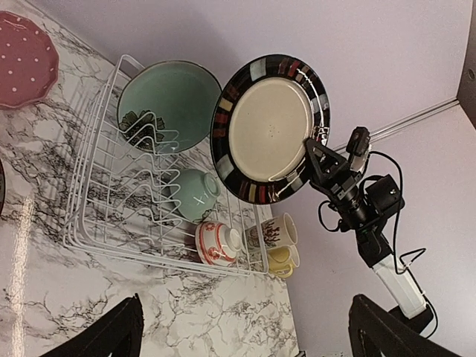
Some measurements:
Input: Would turning the camera left reduce the error in centring the pink dotted plate at <37, 68>?
Output: yes
Input: If an object at the centre and the pink dotted plate at <37, 68> were listed from right to left, would the pink dotted plate at <37, 68> be listed before or after the centre object?
Output: after
Input: Suppose a fan blew on the dish rack at <123, 216> from the side that faces away from the centre of the picture. Which way would it get pushed, right or left?
Output: right
